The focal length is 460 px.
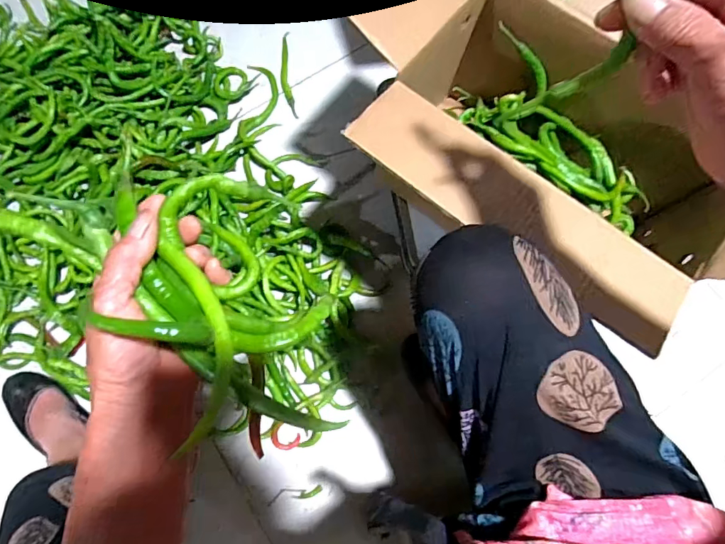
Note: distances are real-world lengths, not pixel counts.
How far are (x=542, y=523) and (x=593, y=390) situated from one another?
0.116 metres

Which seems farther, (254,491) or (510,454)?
(254,491)

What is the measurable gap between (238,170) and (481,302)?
0.593m

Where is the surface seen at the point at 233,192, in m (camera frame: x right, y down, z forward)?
(-0.091, -0.056, 0.313)

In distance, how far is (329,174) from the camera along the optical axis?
2.729 feet

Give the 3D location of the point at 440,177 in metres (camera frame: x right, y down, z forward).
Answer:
(0.074, -0.091, 0.454)

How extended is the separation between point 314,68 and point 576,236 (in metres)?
0.640

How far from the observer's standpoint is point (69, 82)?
29.42 inches

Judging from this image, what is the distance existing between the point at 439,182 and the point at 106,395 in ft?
1.112

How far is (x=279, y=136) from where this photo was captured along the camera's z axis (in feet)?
2.753

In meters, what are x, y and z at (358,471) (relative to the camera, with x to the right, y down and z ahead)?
(-0.009, 0.297, 0.684)

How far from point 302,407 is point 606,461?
1.411 ft

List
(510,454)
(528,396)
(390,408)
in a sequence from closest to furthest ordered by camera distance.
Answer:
(528,396) → (510,454) → (390,408)

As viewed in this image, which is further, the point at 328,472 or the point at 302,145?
the point at 302,145

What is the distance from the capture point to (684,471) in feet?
1.241

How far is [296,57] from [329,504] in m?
0.805

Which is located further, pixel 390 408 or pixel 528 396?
pixel 390 408

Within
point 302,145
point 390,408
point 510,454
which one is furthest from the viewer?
point 302,145

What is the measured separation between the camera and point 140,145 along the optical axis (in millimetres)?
731

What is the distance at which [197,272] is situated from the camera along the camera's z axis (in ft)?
0.937

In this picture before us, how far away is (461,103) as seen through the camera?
2.461ft

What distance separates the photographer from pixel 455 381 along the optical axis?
368mm

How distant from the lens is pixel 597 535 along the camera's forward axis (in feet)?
1.176
